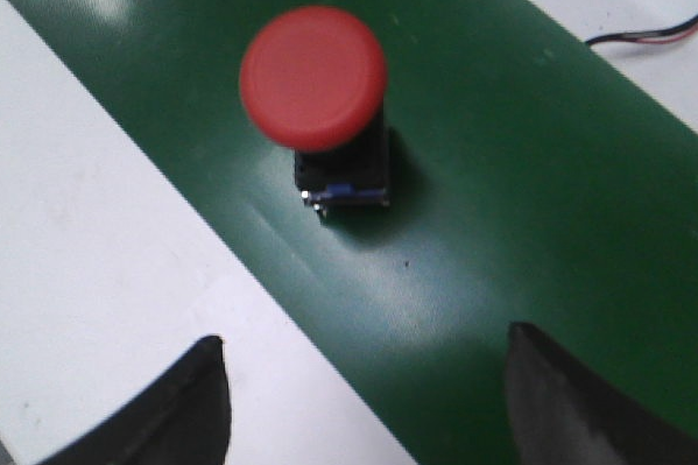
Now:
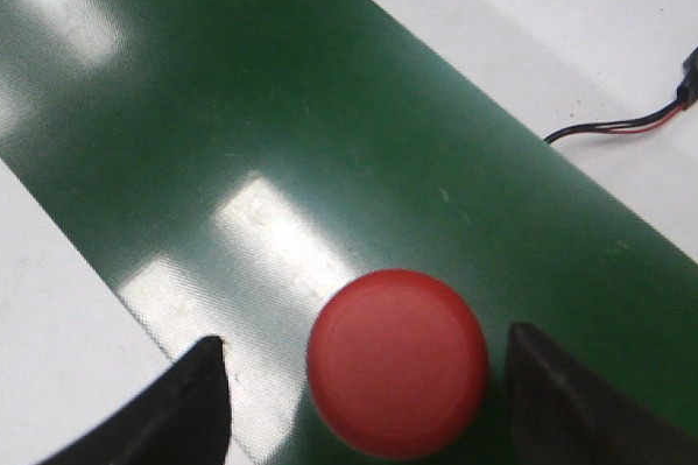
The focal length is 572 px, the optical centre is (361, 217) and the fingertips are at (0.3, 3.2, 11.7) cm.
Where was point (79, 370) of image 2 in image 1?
[135, 273]
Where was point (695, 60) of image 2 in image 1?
out of view
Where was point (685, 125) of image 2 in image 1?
out of view
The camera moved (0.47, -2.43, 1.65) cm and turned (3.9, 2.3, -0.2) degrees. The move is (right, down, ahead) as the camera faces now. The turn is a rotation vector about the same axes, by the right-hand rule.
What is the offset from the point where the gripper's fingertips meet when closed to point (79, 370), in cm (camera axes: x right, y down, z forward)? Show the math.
In image 1: (135, 273)
Lens distortion: small
With the camera's turn undone = (135, 273) rotated by (-3.9, -2.3, 0.2) degrees = (106, 313)
Parallax in y = 313 - 370 = -57 px
Pixels from centre = 313 - 217 = 96 px
Depth = (focal length * move down - pixels from centre * move ahead) / parallax = (572 * (-2.43) - 96 * 1.65) / (-57) = (-1389.96 - 158.4) / (-57) = -1548.36 / (-57) = 27.2 cm
Right of the camera ~ -13.2 cm
Down from the camera ~ 7.2 cm
Offset = (right, down, depth) - fingertips = (-13.2, 7.2, 27.2) - (0.3, 3.2, 11.7) = (-13.5, 4.0, 15.5) cm
Would closing now pinch that exact spot? no
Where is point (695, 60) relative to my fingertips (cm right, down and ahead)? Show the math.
In image 1: out of view, so can't triangulate
Depth ~ 27.5 cm
Right of the camera ~ 15.9 cm
Down from the camera ~ -7.5 cm
Offset = (right, down, depth) - fingertips = (15.9, -7.5, 27.5) - (0.3, 3.2, 11.7) = (15.6, -10.7, 15.8) cm
Would closing now pinch that exact spot? no
